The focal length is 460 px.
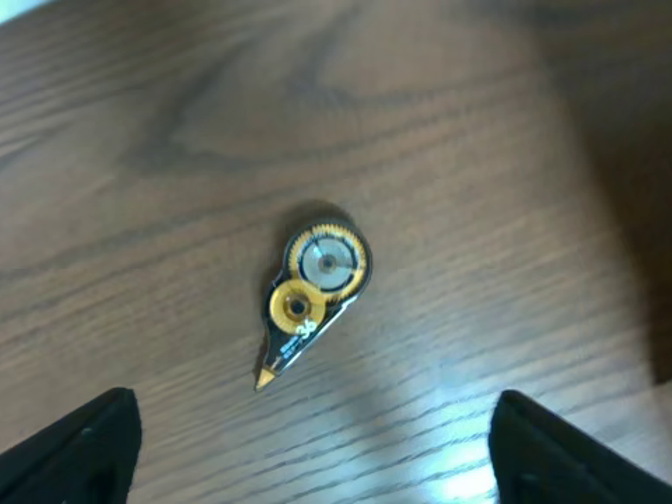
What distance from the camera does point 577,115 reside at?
0.255m

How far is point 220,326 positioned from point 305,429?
74 millimetres

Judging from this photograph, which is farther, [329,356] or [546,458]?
[329,356]

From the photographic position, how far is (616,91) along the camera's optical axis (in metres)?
0.255

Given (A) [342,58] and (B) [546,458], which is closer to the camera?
(B) [546,458]

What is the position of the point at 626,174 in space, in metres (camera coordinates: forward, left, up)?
(0.257, -0.159, 0.043)

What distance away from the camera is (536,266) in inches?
10.06

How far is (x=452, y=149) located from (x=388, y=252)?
2.62 inches

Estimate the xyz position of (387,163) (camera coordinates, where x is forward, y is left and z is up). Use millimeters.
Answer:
(250, -27, 48)

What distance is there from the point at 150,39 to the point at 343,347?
0.199 metres

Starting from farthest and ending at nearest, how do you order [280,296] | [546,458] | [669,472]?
1. [669,472]
2. [280,296]
3. [546,458]

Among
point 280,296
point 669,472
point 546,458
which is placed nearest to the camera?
point 546,458

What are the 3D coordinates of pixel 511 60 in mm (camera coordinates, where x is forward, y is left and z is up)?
(252, -95, 104)

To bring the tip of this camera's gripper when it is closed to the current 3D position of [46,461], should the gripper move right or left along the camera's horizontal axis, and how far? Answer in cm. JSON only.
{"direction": "left", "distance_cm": 3.6}

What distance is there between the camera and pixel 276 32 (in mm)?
245

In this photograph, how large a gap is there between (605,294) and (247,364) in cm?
20.2

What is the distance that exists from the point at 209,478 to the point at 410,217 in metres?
0.183

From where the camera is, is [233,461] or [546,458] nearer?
[546,458]

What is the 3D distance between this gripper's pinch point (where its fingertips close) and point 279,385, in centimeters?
16.2

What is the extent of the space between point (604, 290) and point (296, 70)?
0.682ft

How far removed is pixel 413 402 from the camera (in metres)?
0.254

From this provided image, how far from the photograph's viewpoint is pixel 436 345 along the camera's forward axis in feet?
0.832

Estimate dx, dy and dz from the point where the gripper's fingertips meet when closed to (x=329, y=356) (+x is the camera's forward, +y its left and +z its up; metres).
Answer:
(0.156, -0.002, -0.024)

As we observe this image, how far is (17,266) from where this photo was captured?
241 mm

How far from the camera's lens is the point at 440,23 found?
24.9 centimetres

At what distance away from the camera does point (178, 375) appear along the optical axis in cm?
24.7

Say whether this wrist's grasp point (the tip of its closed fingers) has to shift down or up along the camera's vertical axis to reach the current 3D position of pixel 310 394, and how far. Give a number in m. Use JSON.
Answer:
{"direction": "down", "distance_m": 0.045}
